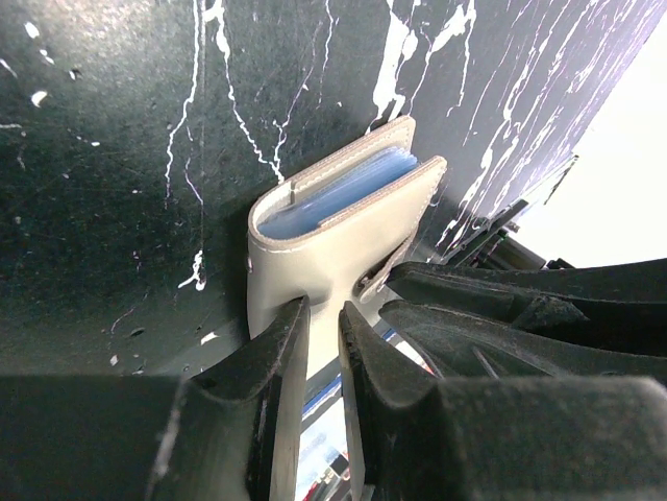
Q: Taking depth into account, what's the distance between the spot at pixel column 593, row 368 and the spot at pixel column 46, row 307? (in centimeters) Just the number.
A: 15.8
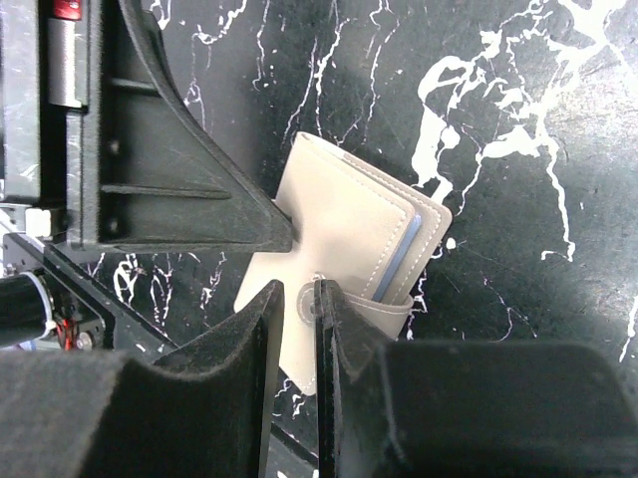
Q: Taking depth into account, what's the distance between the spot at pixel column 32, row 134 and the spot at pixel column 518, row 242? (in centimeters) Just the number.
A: 17.5
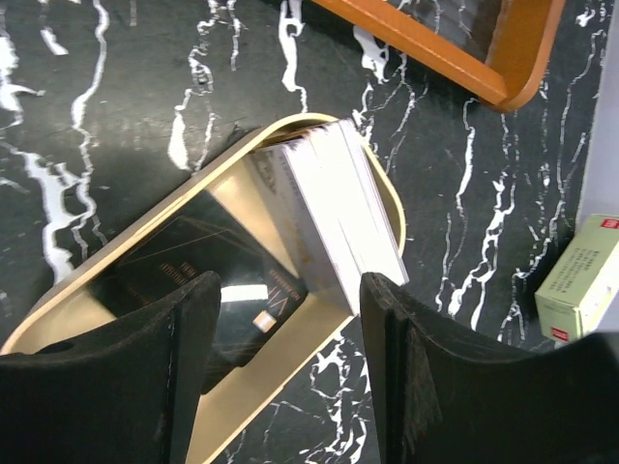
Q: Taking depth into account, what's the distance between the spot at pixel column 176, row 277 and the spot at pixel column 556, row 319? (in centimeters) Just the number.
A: 29.5
